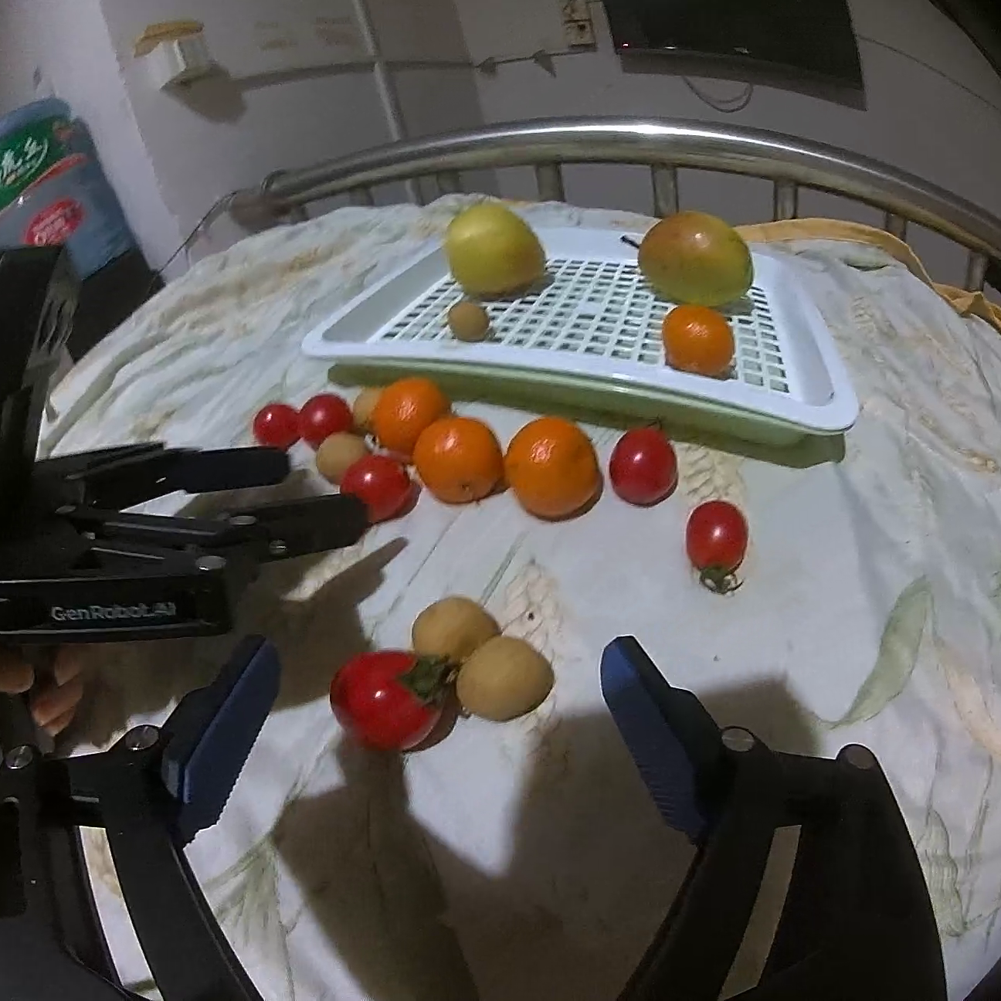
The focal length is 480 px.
Measure the width of the orange at (553,473) from the image. Answer in m.
~0.036 m

Depth to the orange at (553,473), please. Answer in m.
~0.174 m

how far away is the pale quilt at (506,863) from the orange at (553,473)
Answer in m.
~0.134 m

